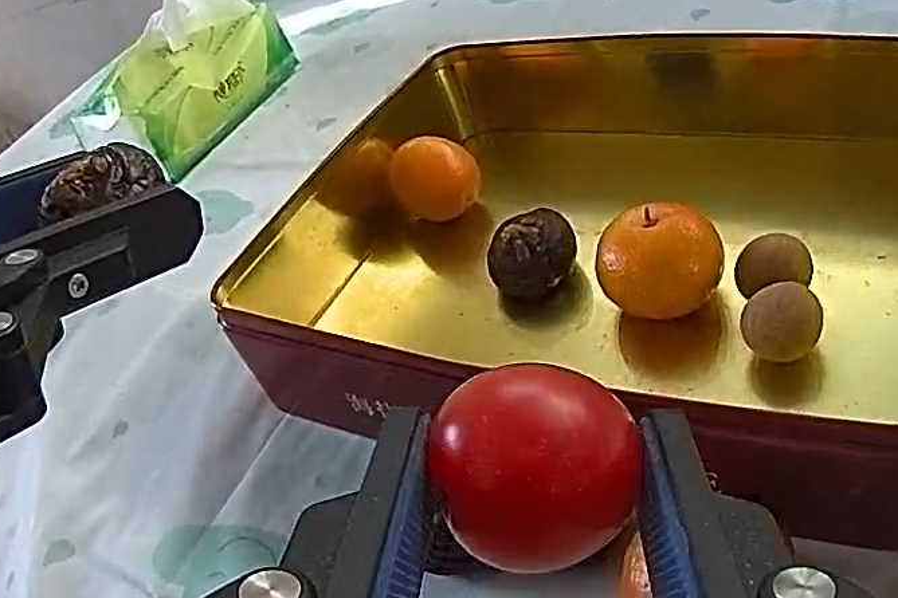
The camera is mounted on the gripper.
Scanning this photo from top to bottom, which of the red tomato seen at (536, 468) or the small orange seen at (435, 177) do you reach last?

the red tomato

Advising a photographer using on-camera flash on two matching objects: which risks being overexposed, the red tomato seen at (536, 468) or the small orange seen at (435, 177)?

the red tomato

In a depth image where larger numbers mean farther from the camera, which would have the larger value, the small orange seen at (435, 177) or the red tomato seen at (536, 468)?

the small orange

